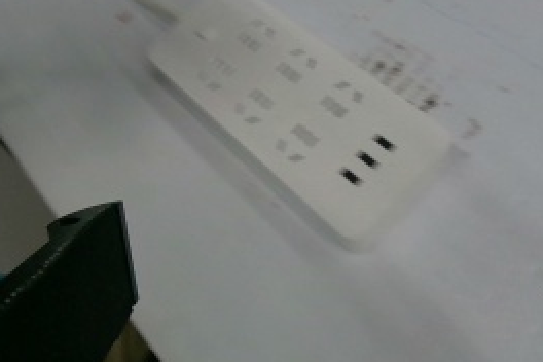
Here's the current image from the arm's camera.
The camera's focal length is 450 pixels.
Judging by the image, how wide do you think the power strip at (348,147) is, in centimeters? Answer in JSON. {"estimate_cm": 8.8}
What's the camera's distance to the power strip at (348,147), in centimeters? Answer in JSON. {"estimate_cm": 26.5}
